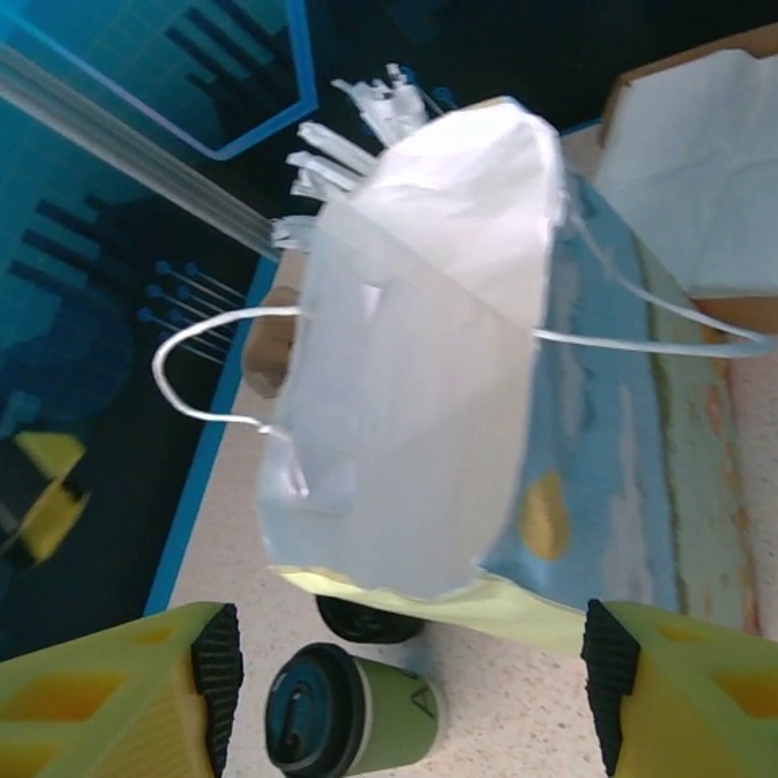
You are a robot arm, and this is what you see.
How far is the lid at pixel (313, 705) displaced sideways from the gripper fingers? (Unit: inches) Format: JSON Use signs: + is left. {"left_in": 2.3}
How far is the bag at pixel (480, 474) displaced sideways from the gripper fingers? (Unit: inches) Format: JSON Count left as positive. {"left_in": -1.8}
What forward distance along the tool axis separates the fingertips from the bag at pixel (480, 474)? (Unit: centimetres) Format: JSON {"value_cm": 26.2}
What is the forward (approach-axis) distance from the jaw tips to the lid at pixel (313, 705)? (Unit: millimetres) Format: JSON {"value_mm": 209}
